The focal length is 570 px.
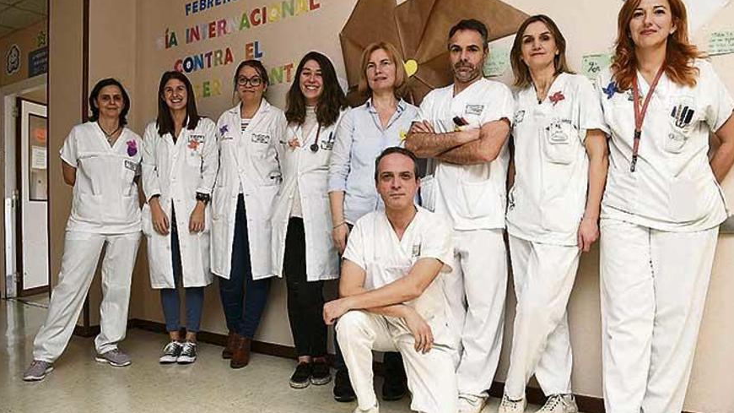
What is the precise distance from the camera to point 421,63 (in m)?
2.53

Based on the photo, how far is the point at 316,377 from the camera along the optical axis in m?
2.55

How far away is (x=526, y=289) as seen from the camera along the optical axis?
2.07 metres

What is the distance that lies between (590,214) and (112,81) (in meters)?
2.42

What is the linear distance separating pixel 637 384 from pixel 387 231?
0.98 metres

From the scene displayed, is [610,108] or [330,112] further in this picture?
[330,112]

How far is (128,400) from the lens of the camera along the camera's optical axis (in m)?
2.34

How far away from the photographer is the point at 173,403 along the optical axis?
7.56 ft

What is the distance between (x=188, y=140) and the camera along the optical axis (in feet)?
9.81

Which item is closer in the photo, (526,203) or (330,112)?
(526,203)

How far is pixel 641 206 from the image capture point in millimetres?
1887

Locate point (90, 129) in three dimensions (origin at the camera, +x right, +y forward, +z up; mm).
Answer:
(-1423, 2914, 395)

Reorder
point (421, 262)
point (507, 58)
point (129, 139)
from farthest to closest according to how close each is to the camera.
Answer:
1. point (129, 139)
2. point (507, 58)
3. point (421, 262)

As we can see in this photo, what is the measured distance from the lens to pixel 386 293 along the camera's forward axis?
1907 millimetres

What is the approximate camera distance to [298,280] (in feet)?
8.51

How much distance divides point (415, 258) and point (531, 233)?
1.45ft

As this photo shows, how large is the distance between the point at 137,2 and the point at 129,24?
0.16 metres

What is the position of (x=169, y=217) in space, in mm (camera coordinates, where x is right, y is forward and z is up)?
(-1041, 2976, -58)

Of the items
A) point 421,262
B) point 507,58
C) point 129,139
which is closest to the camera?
point 421,262

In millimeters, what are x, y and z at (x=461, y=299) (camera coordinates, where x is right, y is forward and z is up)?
(376, 2242, -368)

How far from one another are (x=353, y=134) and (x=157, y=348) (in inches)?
70.7

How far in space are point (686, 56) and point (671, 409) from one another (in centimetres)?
116

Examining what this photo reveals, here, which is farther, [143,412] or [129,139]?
[129,139]
